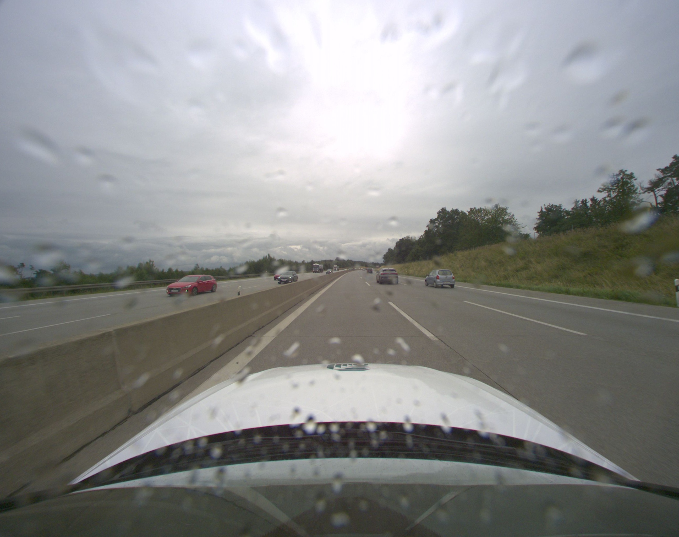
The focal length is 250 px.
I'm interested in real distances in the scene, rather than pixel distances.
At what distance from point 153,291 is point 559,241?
123 ft

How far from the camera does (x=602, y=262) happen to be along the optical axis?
59.8 ft

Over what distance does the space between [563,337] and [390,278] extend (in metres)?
17.3

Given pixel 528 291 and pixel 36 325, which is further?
pixel 528 291

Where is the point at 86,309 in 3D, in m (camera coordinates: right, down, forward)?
(-12.69, 2.05, 12.50)

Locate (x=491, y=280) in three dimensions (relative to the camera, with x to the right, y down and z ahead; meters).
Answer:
(16.24, 1.53, 28.08)

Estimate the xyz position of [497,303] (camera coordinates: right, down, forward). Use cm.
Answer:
(653, 153, 1086)

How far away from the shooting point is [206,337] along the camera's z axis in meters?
4.30

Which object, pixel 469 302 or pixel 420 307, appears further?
pixel 469 302

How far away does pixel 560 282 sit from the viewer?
53.6 feet

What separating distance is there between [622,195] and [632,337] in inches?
2146

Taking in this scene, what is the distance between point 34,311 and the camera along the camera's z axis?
11.9 metres

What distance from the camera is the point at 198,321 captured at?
13.7ft

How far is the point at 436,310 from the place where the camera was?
363 inches

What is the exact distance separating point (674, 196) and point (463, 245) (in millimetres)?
33723

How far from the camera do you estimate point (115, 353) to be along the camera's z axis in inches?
105

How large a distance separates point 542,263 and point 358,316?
78.1 ft

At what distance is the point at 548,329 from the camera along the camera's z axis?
620cm

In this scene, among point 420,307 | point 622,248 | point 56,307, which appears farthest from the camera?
point 622,248

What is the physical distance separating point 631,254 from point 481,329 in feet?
61.5

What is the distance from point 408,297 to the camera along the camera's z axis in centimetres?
1305

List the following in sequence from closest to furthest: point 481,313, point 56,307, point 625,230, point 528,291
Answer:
1. point 481,313
2. point 56,307
3. point 528,291
4. point 625,230
